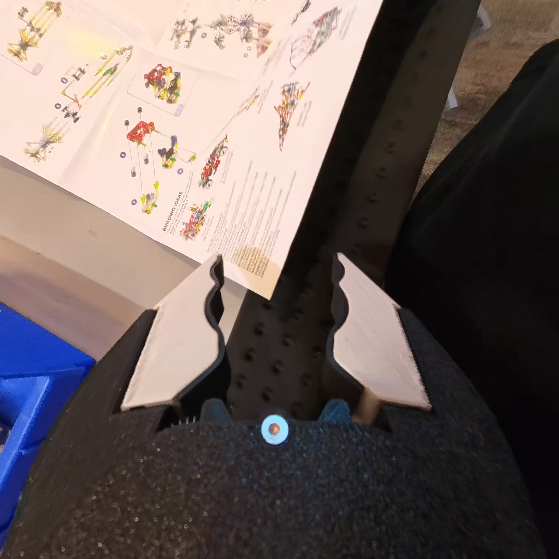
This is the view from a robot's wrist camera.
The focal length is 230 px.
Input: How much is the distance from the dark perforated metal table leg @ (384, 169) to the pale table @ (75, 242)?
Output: About 31.5 cm
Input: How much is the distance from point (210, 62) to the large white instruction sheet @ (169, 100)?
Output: About 5.9 cm
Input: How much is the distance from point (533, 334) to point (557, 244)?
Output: About 4.0 cm
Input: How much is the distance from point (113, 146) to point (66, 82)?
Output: About 11.6 cm
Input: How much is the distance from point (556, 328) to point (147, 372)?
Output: About 15.7 cm
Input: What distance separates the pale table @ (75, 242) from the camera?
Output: About 25.5 cm
